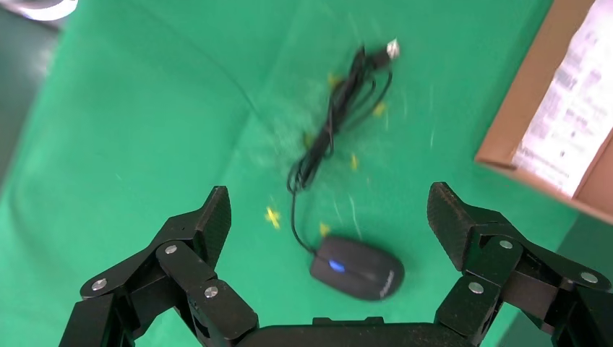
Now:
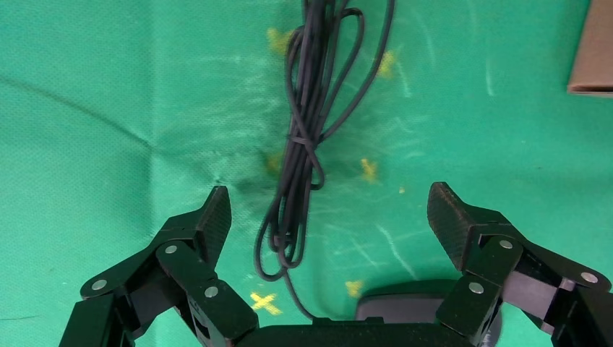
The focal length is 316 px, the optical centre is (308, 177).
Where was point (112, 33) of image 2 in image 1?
[260, 50]
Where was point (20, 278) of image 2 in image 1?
[164, 149]
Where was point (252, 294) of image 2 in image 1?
[268, 208]
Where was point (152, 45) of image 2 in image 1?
[274, 61]
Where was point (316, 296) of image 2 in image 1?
[301, 228]
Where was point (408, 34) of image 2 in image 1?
[395, 98]
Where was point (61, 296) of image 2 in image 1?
[177, 167]
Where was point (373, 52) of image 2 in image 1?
[375, 99]
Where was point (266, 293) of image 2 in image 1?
[276, 211]
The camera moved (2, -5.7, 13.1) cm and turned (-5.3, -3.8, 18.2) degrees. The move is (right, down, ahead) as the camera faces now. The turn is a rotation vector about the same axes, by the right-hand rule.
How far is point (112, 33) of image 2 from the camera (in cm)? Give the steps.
In image 1: (260, 50)
Lens distortion: small
Without the rotation = (260, 50) rotated by (5.3, 3.8, -18.2) degrees = (237, 36)
Parallax in x = 237 - 112 = 125 px
Pixels from centre = 237 - 308 = -71 px
Depth = (focal length * move right - pixels from centre * move ahead) / parallax = (316 * 2 - (-71) * 13.1) / 125 = (632 - (-930.1)) / 125 = 1562.1 / 125 = 12.5 cm
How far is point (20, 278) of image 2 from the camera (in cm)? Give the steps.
In image 1: (164, 149)
Lens distortion: small
Without the rotation = (164, 149) rotated by (5.3, 3.8, -18.2) degrees = (182, 163)
Parallax in x = 182 - 20 = 162 px
Pixels from centre = 182 - 308 = -126 px
Depth = (focal length * move right - pixels from centre * move ahead) / parallax = (316 * 2 - (-126) * 13.1) / 162 = (632 - (-1650.6)) / 162 = 2282.6 / 162 = 14.1 cm
